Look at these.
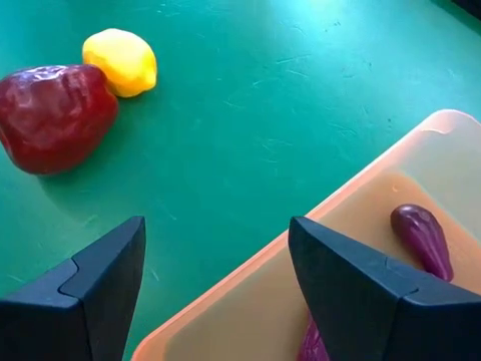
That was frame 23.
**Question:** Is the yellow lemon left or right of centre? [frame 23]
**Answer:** left

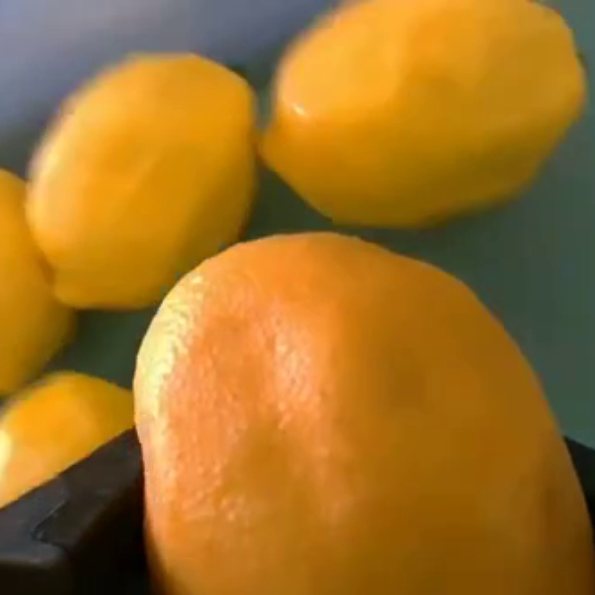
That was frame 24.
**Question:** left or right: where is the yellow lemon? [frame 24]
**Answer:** left

